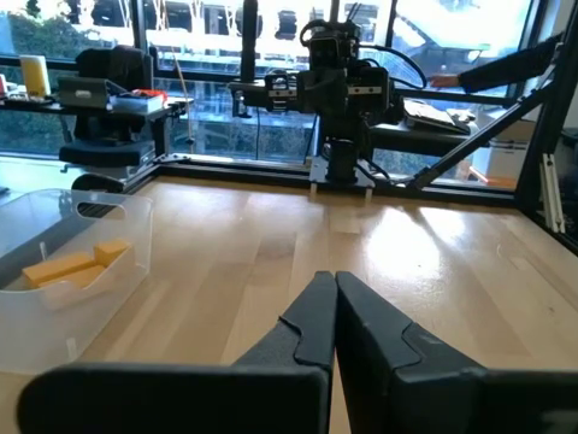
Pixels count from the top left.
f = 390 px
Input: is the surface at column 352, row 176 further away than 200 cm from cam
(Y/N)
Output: N
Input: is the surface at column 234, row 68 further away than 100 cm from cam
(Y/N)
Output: Y
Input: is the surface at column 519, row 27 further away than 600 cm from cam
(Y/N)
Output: N
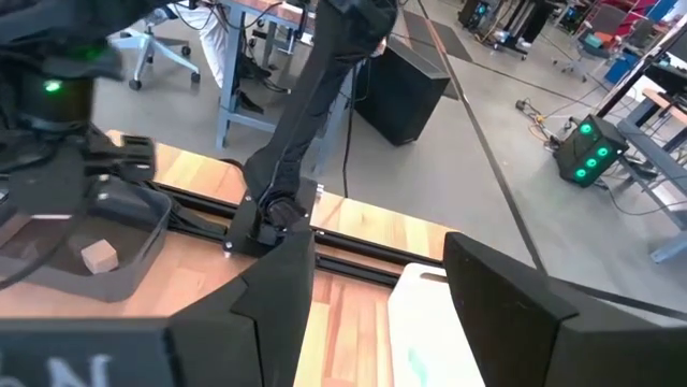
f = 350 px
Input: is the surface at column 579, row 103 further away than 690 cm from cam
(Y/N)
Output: N
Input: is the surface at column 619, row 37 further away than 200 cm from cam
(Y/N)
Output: Y
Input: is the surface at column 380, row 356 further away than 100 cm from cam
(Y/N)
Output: N
